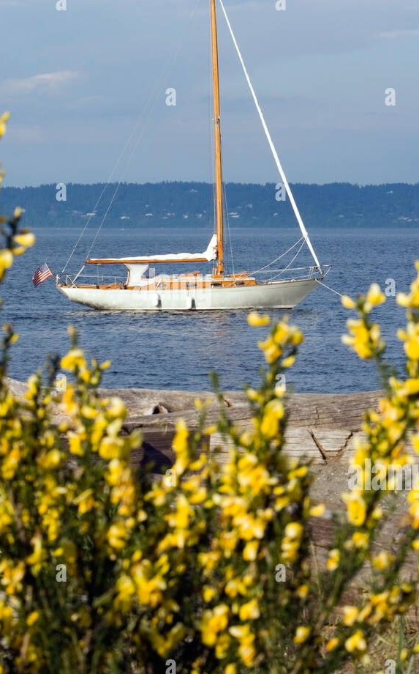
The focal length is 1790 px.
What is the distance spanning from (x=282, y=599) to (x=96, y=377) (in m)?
1.26

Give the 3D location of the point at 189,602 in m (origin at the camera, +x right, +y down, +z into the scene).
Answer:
(-0.07, 0.89, 6.03)

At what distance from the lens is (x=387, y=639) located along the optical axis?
36.5 feet

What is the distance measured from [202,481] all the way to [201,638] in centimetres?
58

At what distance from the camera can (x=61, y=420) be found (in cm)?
1892

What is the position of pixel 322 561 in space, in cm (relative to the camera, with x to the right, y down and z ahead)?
(74, 147, 1173)

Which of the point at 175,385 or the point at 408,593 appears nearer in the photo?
the point at 408,593

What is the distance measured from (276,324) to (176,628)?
3.53 ft

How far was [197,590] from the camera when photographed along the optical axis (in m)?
6.25

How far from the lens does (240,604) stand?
5808mm

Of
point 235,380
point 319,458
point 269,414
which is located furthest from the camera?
point 235,380

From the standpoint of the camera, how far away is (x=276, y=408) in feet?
18.1

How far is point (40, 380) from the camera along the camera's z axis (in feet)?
22.2

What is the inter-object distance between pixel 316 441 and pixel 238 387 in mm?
40312

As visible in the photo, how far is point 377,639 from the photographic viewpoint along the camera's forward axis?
11283 mm

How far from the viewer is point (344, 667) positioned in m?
10.9

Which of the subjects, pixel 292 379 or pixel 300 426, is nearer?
pixel 300 426

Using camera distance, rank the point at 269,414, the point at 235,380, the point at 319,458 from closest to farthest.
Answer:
the point at 269,414
the point at 319,458
the point at 235,380

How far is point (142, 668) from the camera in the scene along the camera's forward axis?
6.94 m

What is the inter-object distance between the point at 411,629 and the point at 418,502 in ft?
20.2

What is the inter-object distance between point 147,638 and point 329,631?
559 centimetres

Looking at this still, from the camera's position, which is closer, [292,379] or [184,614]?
[184,614]

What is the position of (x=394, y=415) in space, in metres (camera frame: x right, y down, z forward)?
(0.56, 0.24, 5.41)
